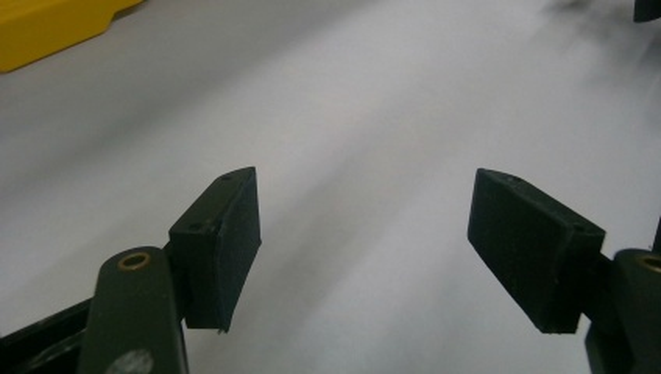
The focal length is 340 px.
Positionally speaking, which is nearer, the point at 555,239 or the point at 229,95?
the point at 555,239

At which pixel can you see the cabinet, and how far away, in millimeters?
(55, 24), 156 millimeters

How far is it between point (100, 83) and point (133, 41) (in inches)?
1.29

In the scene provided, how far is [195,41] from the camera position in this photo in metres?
0.190

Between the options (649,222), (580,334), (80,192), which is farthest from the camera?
(649,222)

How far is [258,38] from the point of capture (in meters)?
0.202

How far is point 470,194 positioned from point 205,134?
14.1cm

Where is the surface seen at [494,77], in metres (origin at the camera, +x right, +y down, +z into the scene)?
(0.114, -0.077, 0.234)

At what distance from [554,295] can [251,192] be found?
0.255 feet

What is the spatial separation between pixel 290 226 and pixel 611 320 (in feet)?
0.378

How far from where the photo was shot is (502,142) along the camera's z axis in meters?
0.206

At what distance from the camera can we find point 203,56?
0.611 ft

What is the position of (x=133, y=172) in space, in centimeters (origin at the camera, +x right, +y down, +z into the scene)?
(-8.7, -0.7, 14.7)

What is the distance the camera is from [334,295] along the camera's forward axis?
5.66 inches

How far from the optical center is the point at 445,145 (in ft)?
0.642

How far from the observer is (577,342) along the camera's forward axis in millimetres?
157

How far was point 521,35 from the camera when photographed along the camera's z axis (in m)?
0.265

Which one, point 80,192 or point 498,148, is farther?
point 498,148
